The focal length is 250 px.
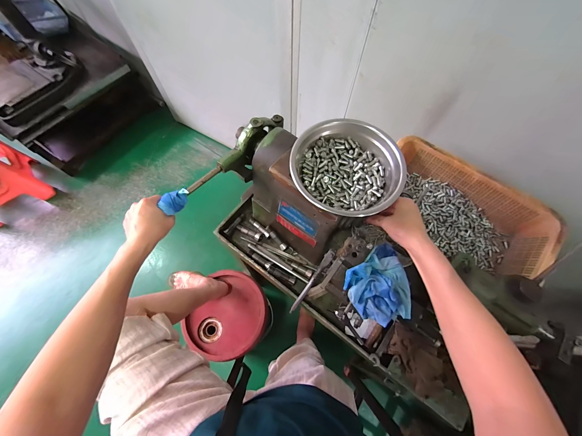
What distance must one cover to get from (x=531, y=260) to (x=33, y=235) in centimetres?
222.2

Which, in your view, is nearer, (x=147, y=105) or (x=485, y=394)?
(x=485, y=394)

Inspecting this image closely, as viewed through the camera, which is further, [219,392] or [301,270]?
[301,270]

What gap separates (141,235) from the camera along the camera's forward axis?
394 millimetres

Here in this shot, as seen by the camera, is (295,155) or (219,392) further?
(219,392)

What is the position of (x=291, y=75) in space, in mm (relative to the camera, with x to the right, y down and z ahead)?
(1, -520, 898)

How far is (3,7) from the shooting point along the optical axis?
119.2 centimetres

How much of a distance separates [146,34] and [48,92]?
0.673 m

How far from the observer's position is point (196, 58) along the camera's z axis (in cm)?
134.2

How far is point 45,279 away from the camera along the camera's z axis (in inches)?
54.77

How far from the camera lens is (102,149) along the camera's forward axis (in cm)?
172.9

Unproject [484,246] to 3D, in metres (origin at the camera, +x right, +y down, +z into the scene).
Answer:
(0.502, 0.075, 0.641)

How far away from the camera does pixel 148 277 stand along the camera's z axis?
130.6cm

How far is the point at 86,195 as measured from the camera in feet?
5.176

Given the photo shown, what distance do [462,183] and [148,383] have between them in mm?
829

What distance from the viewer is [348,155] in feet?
1.387

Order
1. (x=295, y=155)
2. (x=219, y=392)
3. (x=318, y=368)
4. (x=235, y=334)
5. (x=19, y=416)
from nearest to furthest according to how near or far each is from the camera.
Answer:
(x=19, y=416), (x=295, y=155), (x=219, y=392), (x=318, y=368), (x=235, y=334)

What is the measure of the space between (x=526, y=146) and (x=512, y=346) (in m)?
0.771

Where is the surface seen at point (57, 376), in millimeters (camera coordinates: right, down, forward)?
(-244, 166, 258)

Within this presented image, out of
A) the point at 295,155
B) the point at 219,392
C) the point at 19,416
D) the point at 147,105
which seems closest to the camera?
the point at 19,416

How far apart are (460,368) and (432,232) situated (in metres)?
0.413

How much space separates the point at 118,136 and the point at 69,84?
1.382ft

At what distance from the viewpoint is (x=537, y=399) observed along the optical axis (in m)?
0.225
